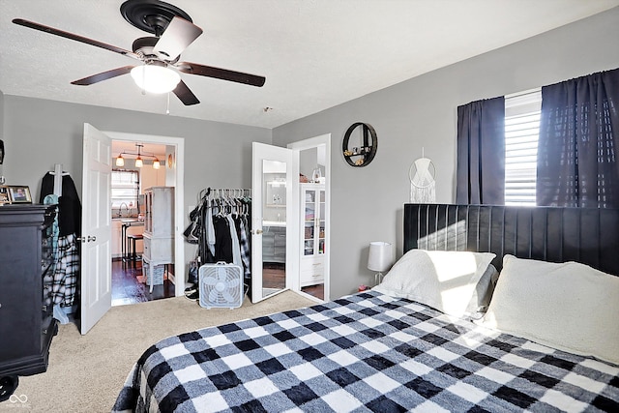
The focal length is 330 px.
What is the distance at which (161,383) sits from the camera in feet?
4.20

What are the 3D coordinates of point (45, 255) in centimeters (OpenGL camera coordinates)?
(-231, -43, -291)

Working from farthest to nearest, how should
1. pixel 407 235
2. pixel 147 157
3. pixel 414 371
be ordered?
pixel 147 157
pixel 407 235
pixel 414 371

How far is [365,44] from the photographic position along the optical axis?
2277mm

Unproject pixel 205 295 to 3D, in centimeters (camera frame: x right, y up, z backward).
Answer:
(-122, -104, -388)

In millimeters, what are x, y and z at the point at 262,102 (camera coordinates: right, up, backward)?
(-523, 1164, -3688)

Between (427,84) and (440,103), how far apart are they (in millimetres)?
230

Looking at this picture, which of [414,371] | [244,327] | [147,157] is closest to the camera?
[414,371]

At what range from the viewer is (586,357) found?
58.9 inches

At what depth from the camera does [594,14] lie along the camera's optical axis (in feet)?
6.29

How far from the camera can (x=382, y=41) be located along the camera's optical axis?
7.34 feet

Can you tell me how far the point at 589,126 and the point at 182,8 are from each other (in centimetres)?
238

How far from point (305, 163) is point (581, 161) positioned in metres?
4.14

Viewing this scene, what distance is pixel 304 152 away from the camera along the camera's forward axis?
564 cm

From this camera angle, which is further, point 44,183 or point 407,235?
point 44,183

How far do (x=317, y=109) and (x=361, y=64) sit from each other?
143cm

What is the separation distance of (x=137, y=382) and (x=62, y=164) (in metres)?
3.16

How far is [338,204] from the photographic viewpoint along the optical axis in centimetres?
383

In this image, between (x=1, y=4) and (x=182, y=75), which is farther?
(x=182, y=75)

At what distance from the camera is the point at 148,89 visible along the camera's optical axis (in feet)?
6.34

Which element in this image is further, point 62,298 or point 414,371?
point 62,298

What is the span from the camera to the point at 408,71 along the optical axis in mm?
2779

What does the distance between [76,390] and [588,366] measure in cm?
300
